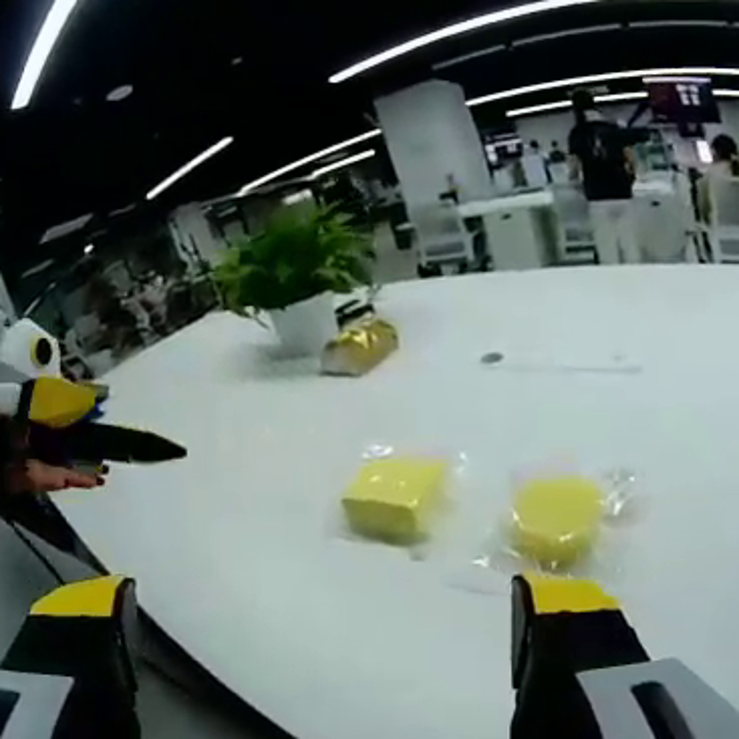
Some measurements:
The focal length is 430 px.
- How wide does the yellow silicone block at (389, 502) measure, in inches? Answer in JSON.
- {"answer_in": 3.6}
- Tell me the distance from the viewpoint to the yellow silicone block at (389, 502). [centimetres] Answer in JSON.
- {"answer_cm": 38.7}
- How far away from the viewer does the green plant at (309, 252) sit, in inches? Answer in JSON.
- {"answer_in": 34.6}
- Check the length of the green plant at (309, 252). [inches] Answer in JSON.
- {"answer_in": 14.8}
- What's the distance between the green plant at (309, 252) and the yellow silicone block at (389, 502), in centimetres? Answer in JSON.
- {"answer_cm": 64.7}
